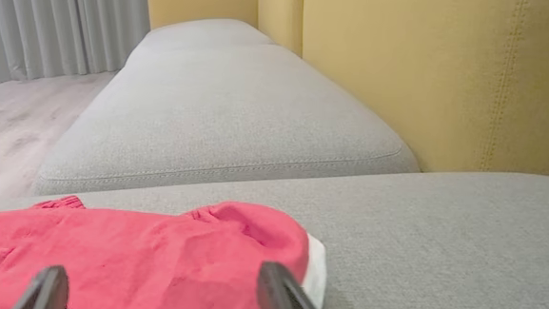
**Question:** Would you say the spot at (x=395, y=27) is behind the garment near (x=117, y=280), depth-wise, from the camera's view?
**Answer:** yes

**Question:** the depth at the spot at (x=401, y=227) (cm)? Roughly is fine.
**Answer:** Maybe 37 cm.

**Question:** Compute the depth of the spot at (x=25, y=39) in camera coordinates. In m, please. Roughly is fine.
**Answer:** It's roughly 3.49 m from the lens.

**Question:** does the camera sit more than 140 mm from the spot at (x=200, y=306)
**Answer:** yes

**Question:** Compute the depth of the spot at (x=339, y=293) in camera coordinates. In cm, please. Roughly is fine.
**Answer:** 29 cm, roughly.

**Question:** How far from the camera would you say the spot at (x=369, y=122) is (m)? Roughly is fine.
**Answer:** Roughly 0.76 m from the viewpoint.

